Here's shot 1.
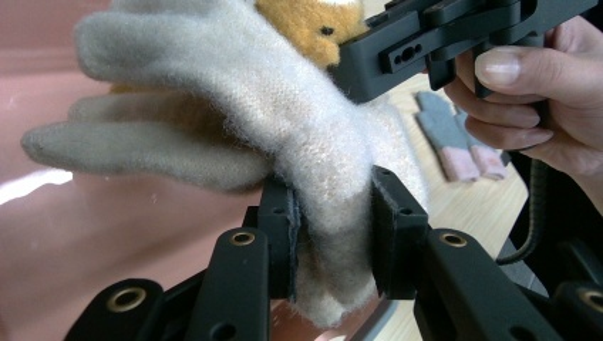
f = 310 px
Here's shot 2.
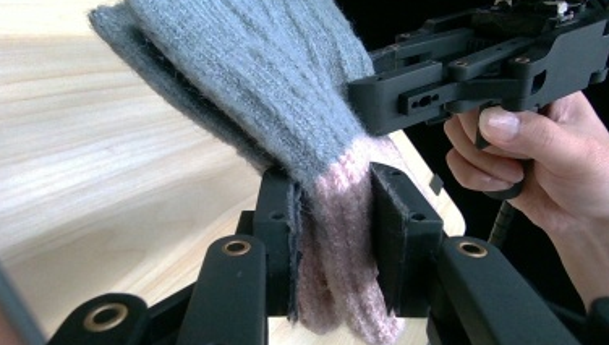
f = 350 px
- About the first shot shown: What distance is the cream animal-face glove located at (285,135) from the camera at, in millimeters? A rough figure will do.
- 84 mm
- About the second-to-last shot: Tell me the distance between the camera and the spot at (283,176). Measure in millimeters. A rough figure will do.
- 88 mm
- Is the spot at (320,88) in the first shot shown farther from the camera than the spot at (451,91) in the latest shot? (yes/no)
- No
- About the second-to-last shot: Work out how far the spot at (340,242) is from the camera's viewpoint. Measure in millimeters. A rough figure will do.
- 84 mm
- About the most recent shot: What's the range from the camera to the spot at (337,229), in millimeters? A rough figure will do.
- 90 mm
